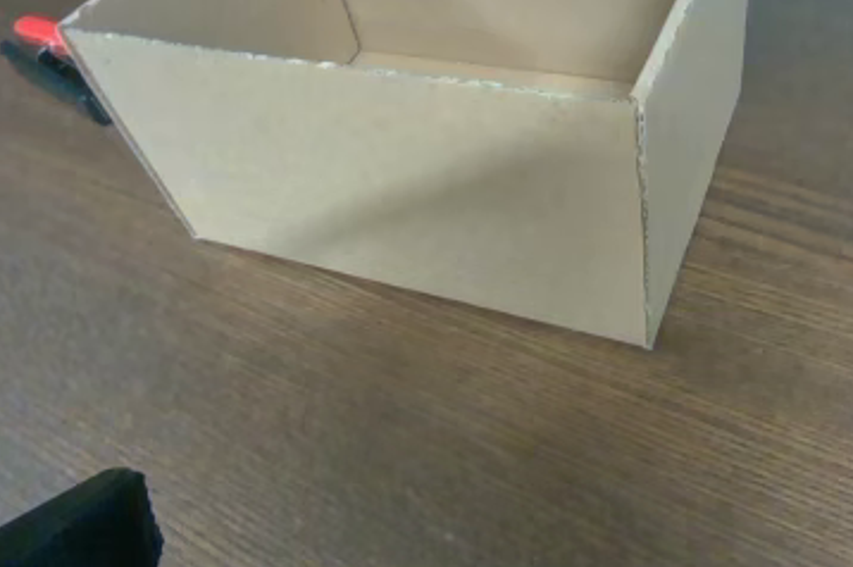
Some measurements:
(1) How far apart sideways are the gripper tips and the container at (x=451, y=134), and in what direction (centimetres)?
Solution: left 2.1cm
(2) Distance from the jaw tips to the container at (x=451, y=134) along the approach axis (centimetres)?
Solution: 12.8cm
